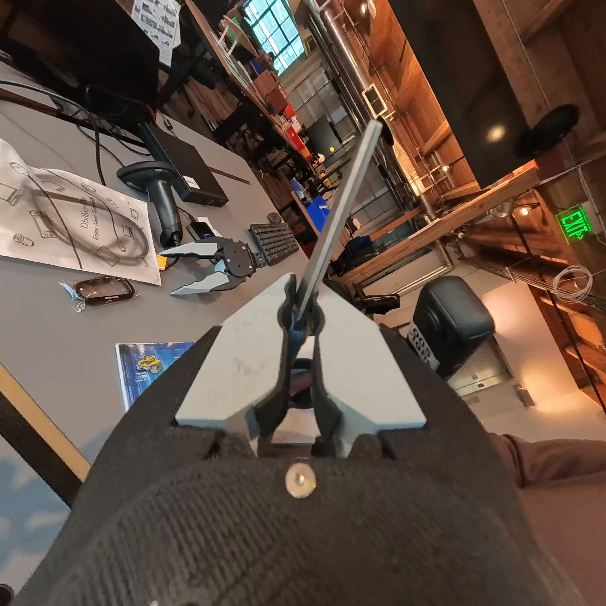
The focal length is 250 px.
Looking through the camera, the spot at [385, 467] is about 52 mm away.
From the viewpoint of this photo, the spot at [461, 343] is 145 mm away.
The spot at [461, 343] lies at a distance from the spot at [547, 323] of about 6780 mm.
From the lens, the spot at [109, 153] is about 484 mm away.
